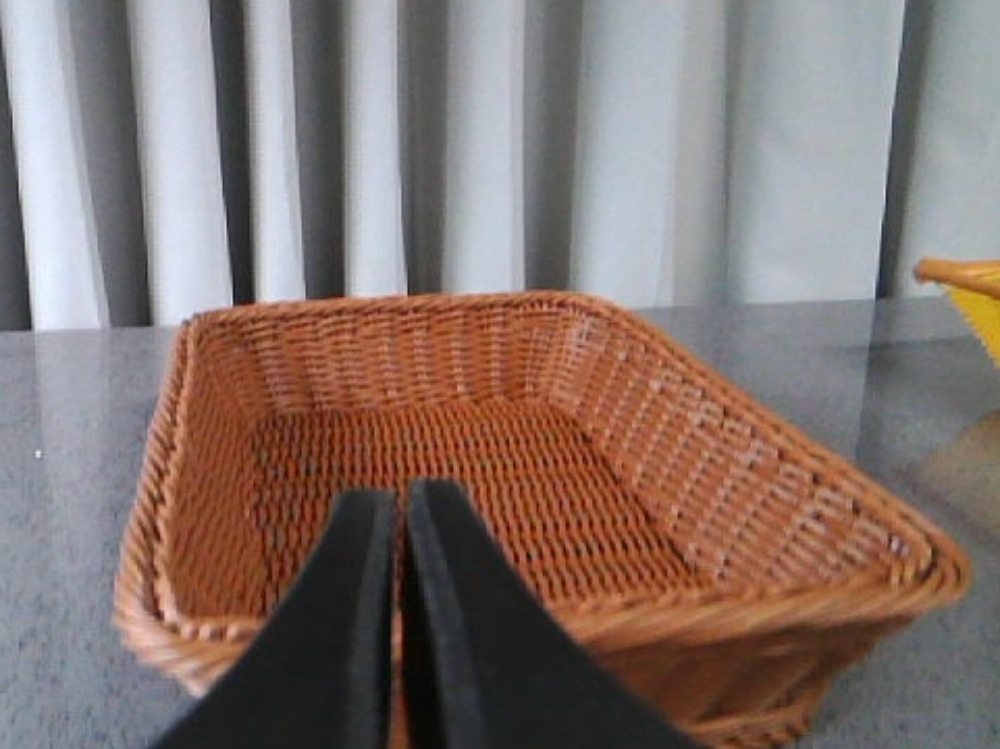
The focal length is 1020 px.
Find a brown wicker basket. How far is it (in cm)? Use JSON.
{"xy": [726, 471], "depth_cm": 40.1}
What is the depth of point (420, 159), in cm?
78.6
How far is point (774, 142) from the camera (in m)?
0.800
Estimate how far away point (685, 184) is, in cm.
79.4
